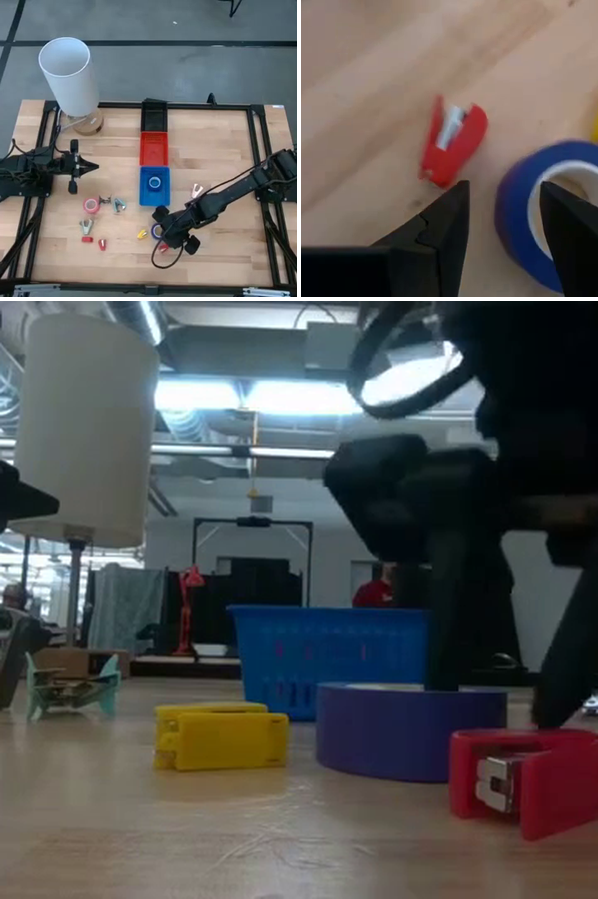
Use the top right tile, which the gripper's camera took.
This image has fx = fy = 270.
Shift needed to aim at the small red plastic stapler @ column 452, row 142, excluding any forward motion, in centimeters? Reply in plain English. 2.3 cm left and 1.8 cm up to line up with the small red plastic stapler @ column 452, row 142.
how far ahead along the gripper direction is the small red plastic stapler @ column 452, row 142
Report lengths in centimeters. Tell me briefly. 1.2 cm along the approach axis.
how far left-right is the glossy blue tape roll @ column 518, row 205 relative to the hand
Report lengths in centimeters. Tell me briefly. About 0.4 cm right.
